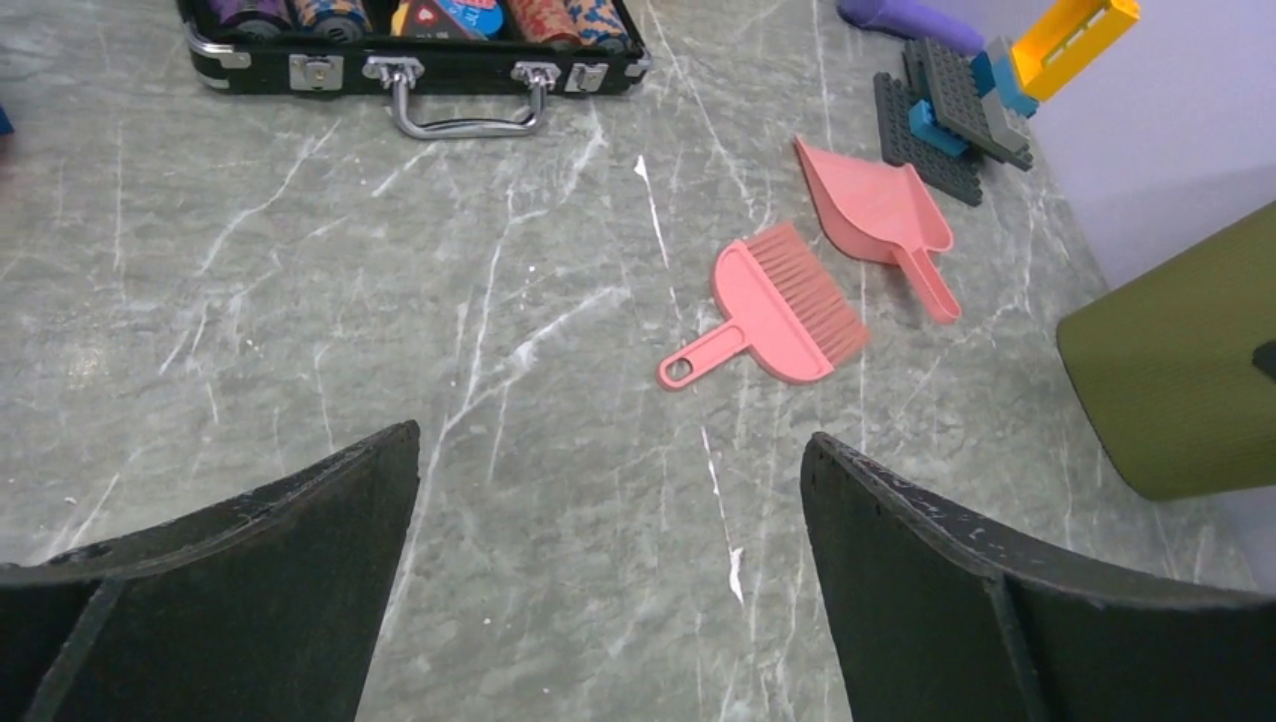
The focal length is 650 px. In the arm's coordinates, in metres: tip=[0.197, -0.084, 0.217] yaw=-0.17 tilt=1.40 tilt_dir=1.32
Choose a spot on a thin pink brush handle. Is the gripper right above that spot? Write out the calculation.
Thin pink brush handle: at (724, 342)
Spot straight below the gripper: (436, 582)
Gap right in the picture: about 0.169 m
Gap up in the picture: about 0.174 m
Picture right, in the arm's axes = (cos(yaw), sin(yaw)) = (cos(-0.17), sin(-0.17)) = (0.986, -0.169)
Picture up, in the arm's axes = (-sin(yaw), cos(yaw)) = (0.169, 0.986)
Move = gap right * picture right + gap up * picture up = 0.169 * (0.986, -0.169) + 0.174 * (0.169, 0.986) = (0.196, 0.143) m
Goal = tip + move = (0.197, -0.084) + (0.196, 0.143) = (0.393, 0.059) m
Length of the move = sqrt(0.196^2 + 0.143^2) = 0.243 m
Lined up (within 0.02 m)? 0.243 >= 0.02, so no
